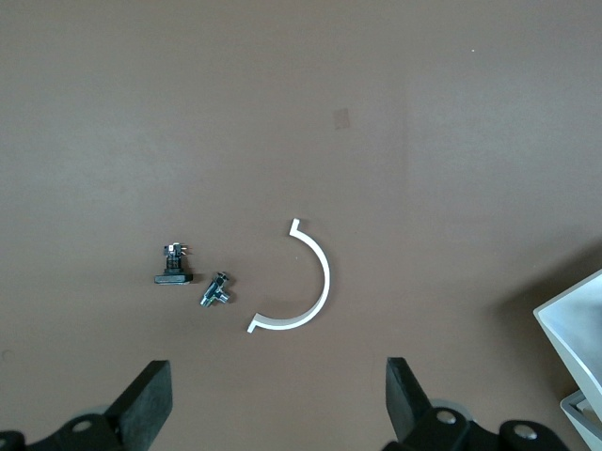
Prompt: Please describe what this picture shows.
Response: The picture shows a plain brownish-grey surface with a curved white piece and two small dark fittings lying on it, a white container at the right edge, and two black gripper fingers at the bottom.

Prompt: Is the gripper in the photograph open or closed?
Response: The gripper is open.

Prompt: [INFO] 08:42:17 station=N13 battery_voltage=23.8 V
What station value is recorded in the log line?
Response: The recorded station value is N13.

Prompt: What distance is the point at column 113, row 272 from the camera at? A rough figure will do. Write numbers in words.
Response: sixty centimetres

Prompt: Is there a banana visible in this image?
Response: No, there is no banana visible in the image.

